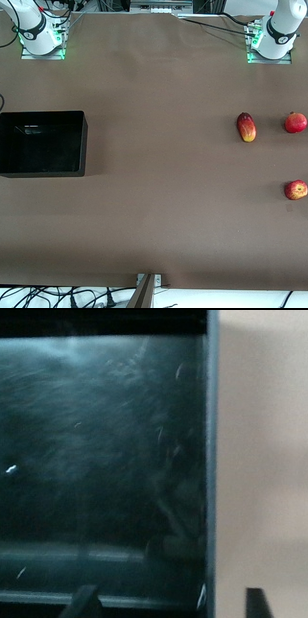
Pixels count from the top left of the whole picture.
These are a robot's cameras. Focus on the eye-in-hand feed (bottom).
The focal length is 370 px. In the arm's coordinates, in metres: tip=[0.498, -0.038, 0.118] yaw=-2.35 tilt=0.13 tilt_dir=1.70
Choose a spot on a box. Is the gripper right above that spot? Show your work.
Box: at (63, 451)
Where the gripper would land: (193, 524)
Gap right in the picture ~ -0.089 m
Gap up in the picture ~ 0.052 m
Picture right, in the arm's axes = (cos(yaw), sin(yaw)) = (cos(-2.35), sin(-2.35)) = (-0.703, -0.711)
Picture up, in the arm's axes = (-sin(yaw), cos(yaw)) = (0.711, -0.703)
Move = gap right * picture right + gap up * picture up = -0.089 * (-0.703, -0.711) + 0.052 * (0.711, -0.703) = (0.100, 0.027) m
New position = tip + move = (0.498, -0.038) + (0.100, 0.027) = (0.598, -0.011) m
Length of the move = sqrt(0.100**2 + 0.027**2) = 0.104 m
Lined up (within 0.02 m)? 0.104 >= 0.02, so no
